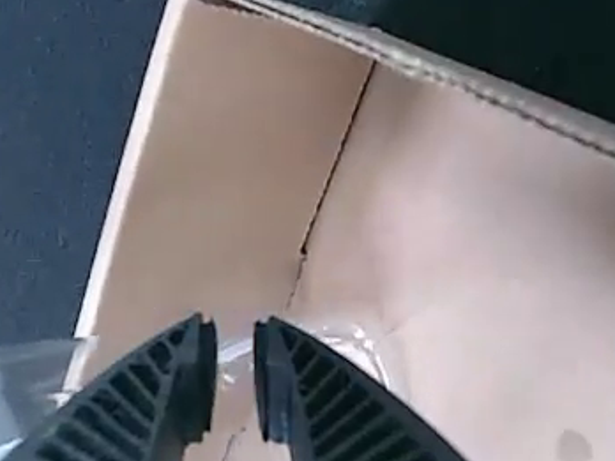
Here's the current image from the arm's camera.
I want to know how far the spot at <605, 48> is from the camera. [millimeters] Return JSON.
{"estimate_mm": 131}
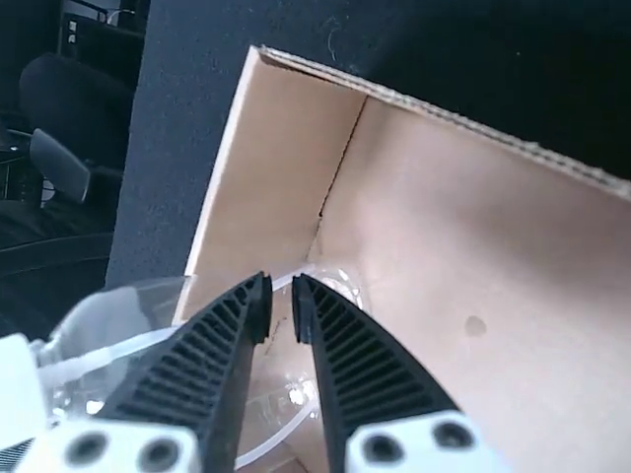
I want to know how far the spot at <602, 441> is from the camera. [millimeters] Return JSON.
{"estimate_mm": 114}
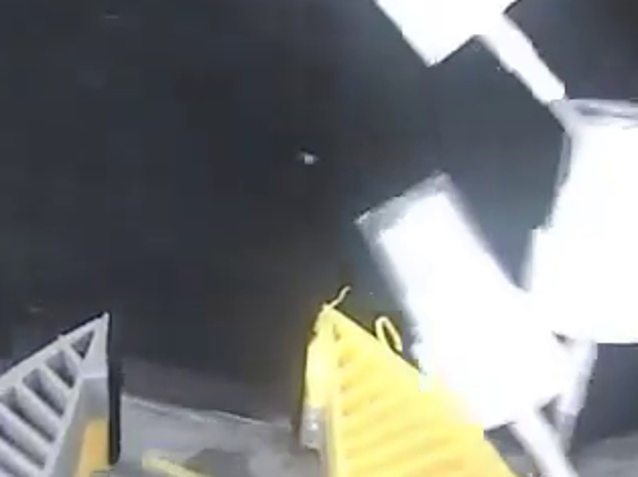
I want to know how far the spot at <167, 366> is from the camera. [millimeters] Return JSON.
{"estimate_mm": 168}
